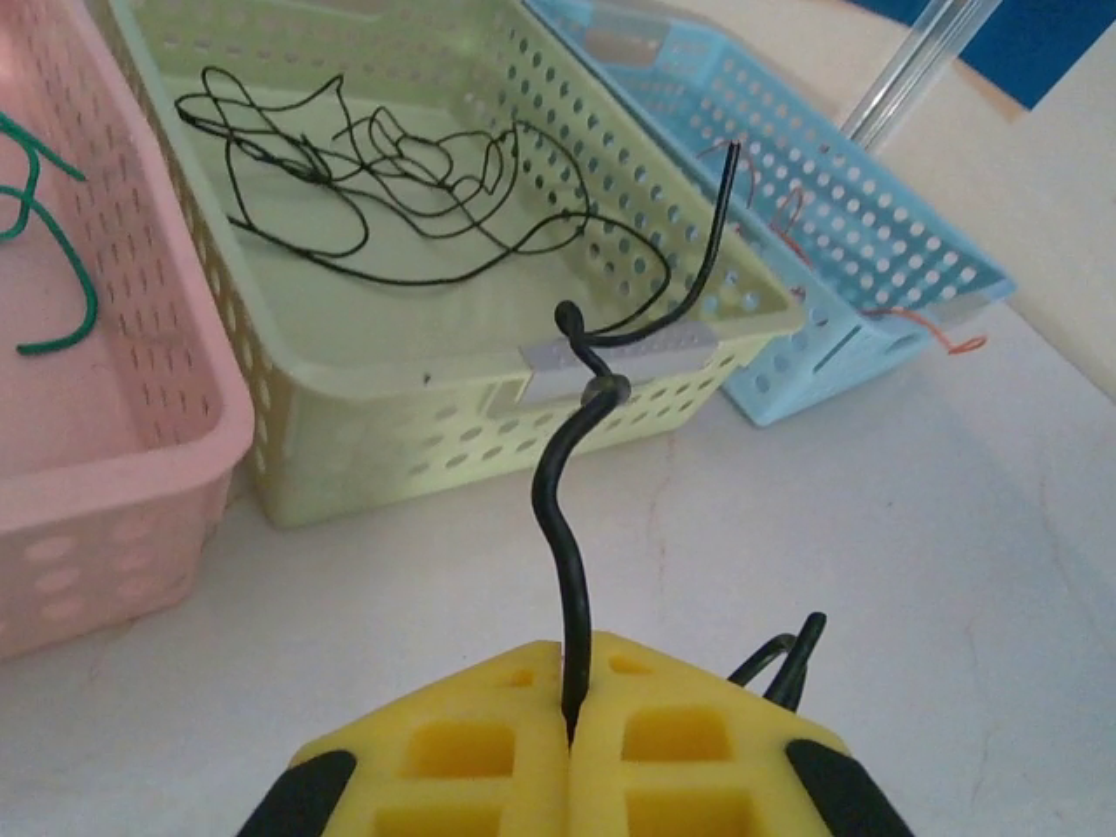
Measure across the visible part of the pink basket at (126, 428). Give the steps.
Physical size ≈ 14.6 cm
Edge pixels: (126, 86), (126, 619)
Apparent size = 619 - 86 = 533 px
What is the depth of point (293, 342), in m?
0.264
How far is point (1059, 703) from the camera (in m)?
0.310
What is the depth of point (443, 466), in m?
0.228
